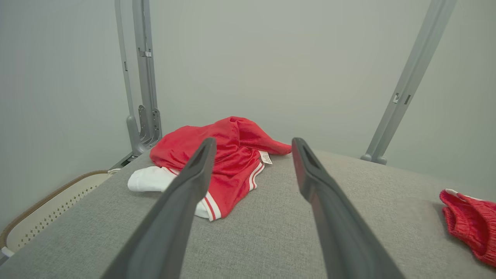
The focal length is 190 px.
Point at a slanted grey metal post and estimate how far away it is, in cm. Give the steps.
Pixel: (422, 59)
Endpoints: (400, 76), (419, 84)
Span in pixels = √((419 - 400)² + (84 - 76)²) = 21 px
Real span ≈ 7.2 cm
Distance = focal length × real span / span in pixels = 190 × 7.2 / 21 = 65.1 cm
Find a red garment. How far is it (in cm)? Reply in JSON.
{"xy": [241, 138], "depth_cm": 37.4}
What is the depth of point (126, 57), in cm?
73.3
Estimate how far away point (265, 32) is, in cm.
68.0
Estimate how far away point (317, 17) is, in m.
0.626
